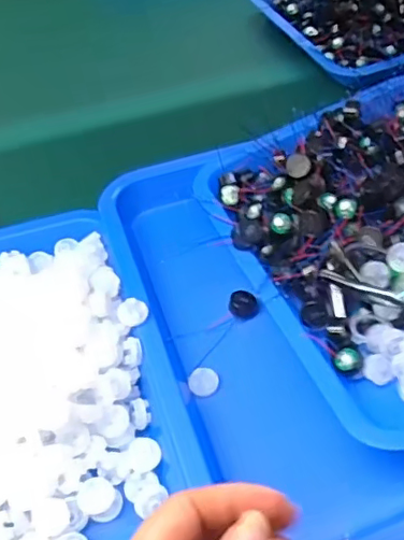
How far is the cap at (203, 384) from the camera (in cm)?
43.3
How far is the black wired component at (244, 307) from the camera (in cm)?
47.1
